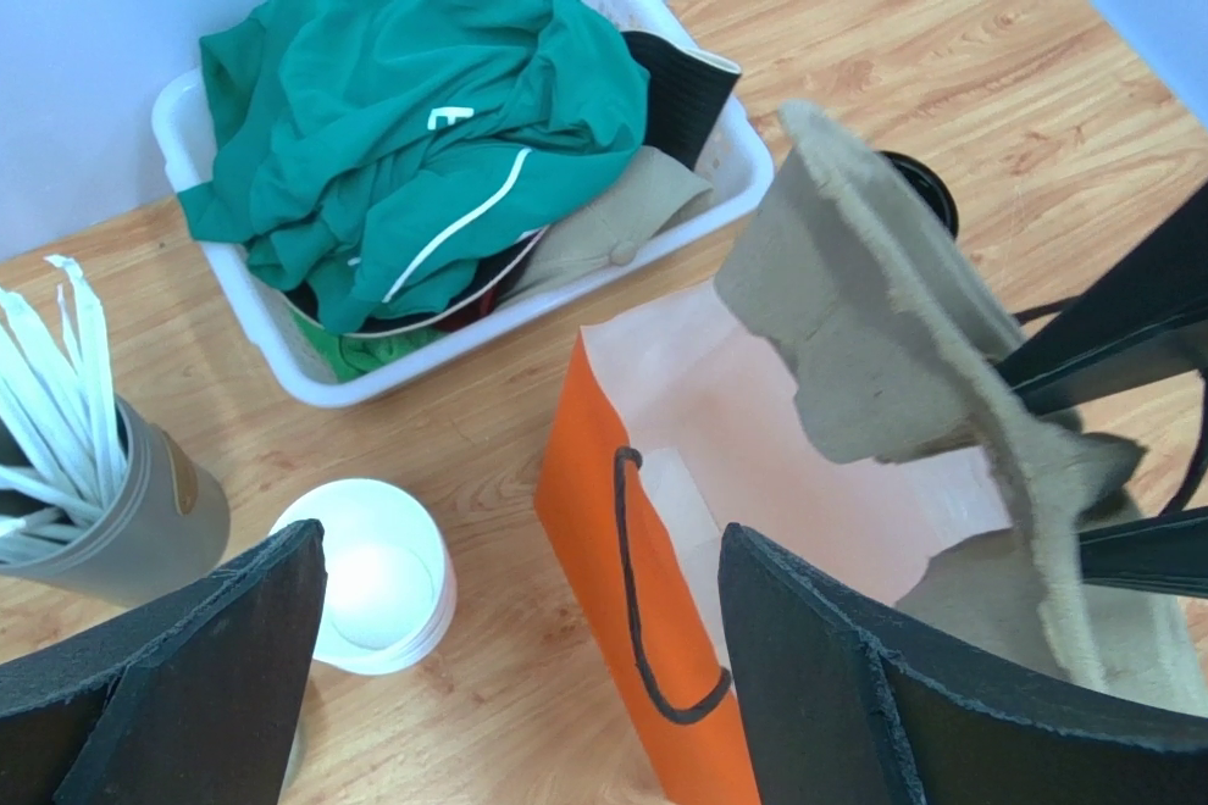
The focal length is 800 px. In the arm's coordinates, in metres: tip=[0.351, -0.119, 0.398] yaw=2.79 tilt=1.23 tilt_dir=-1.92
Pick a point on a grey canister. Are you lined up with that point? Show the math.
Grey canister: at (153, 544)
Going straight down, the gripper lands at: (510, 686)
Error right in the picture ≈ -0.201 m
Error up in the picture ≈ 0.066 m
Picture right, in the arm's axes = (cos(yaw), sin(yaw)) = (cos(2.79), sin(2.79)) = (-0.939, 0.344)
Picture up, in the arm's axes = (-sin(yaw), cos(yaw)) = (-0.344, -0.939)
Move = error right * picture right + error up * picture up = -0.201 * (-0.939, 0.344) + 0.066 * (-0.344, -0.939) = (0.166, -0.131) m
New position = tip + move = (0.351, -0.119) + (0.166, -0.131) = (0.517, -0.250) m
Length of the move = sqrt(0.166^2 + (-0.131)^2) = 0.211 m
Lined up (within 0.02 m)? 0.211 >= 0.02, so no
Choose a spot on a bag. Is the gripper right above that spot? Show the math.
Bag: at (836, 453)
Going straight down, the gripper lands at: (510, 686)
Error right in the picture ≈ 0.075 m
Error up in the picture ≈ 0.032 m
Picture right, in the arm's axes = (cos(yaw), sin(yaw)) = (cos(2.79), sin(2.79)) = (-0.939, 0.344)
Picture up, in the arm's axes = (-sin(yaw), cos(yaw)) = (-0.344, -0.939)
Move = error right * picture right + error up * picture up = 0.075 * (-0.939, 0.344) + 0.032 * (-0.344, -0.939) = (-0.081, -0.004) m
New position = tip + move = (0.351, -0.119) + (-0.081, -0.004) = (0.270, -0.123) m
Length of the move = sqrt((-0.081)^2 + (-0.004)^2) = 0.081 m
Lined up (within 0.02 m)? 0.081 >= 0.02, so no
